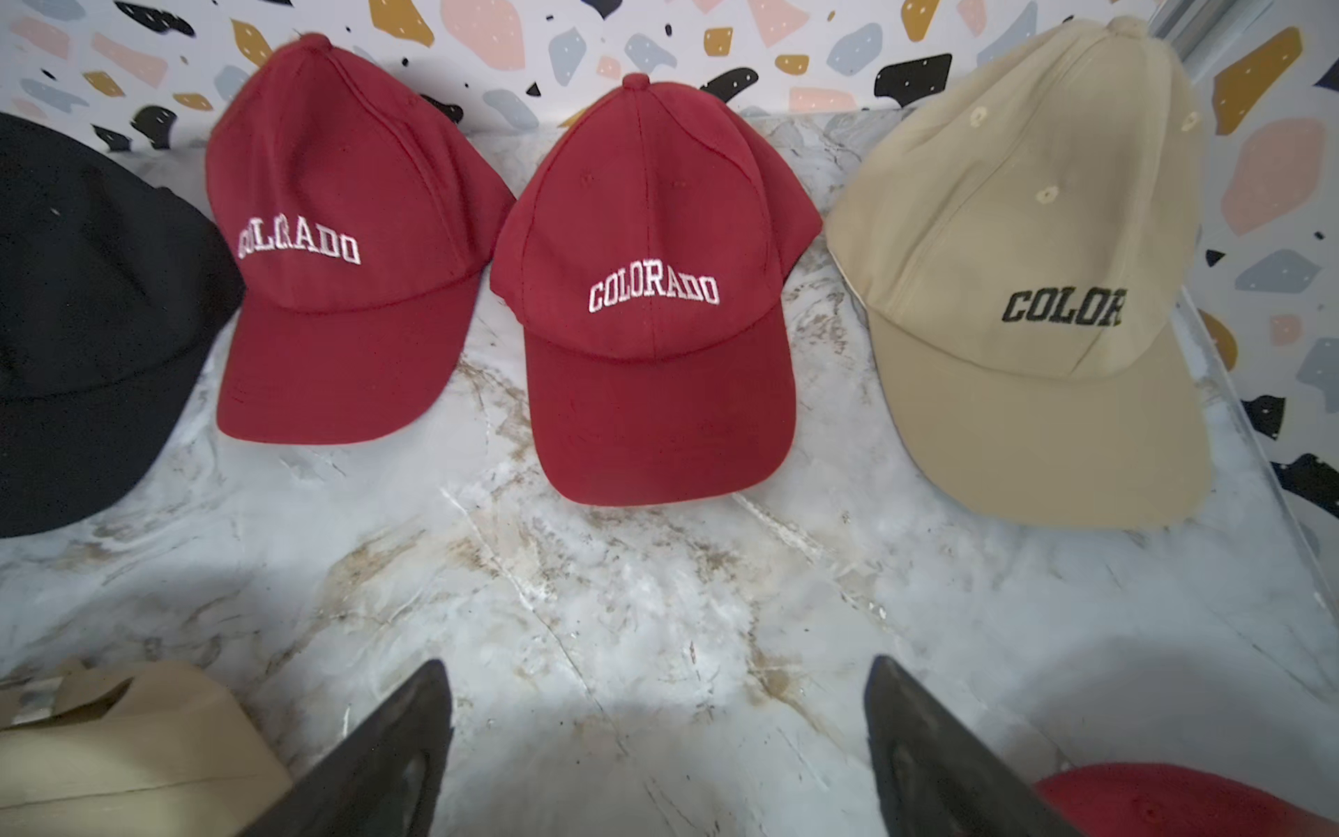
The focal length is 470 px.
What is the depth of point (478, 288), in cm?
32.3
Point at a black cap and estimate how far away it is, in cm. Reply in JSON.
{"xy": [118, 271], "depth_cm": 28.5}
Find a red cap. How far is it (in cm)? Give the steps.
Location: (360, 204)
Edges: (266, 441), (394, 79)
Size in the image = sqrt((394 - 266)^2 + (441 - 79)^2) = 384 px
Physical size: about 22.2 cm
Distance from the camera = focal length * physical size / size in the image = 470 * 22.2 / 384 = 27.2 cm
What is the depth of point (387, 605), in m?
0.255
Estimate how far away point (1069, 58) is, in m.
0.225
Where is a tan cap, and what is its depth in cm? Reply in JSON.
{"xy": [1015, 219], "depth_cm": 24.6}
